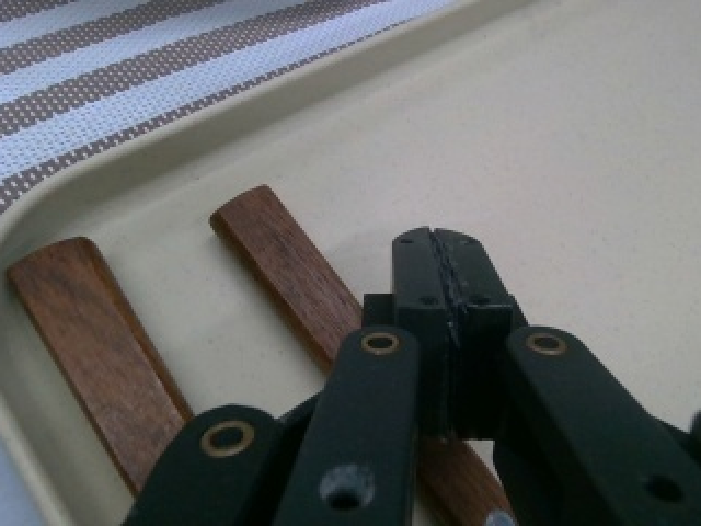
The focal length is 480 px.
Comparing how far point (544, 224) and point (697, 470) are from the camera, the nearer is point (697, 470).
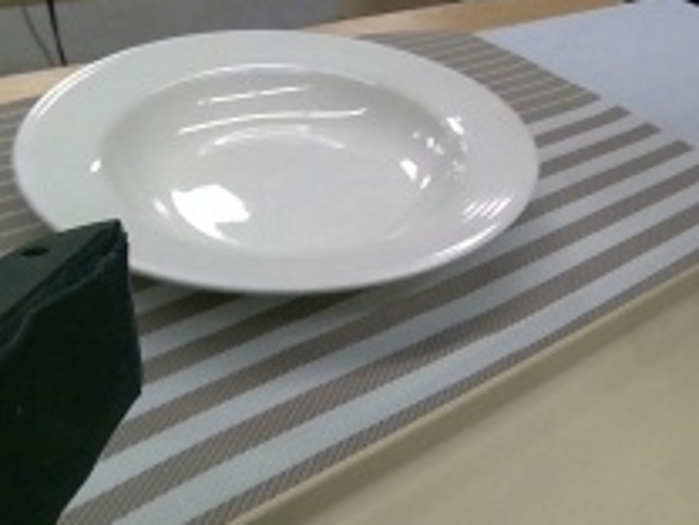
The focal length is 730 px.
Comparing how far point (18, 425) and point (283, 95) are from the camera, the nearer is point (18, 425).
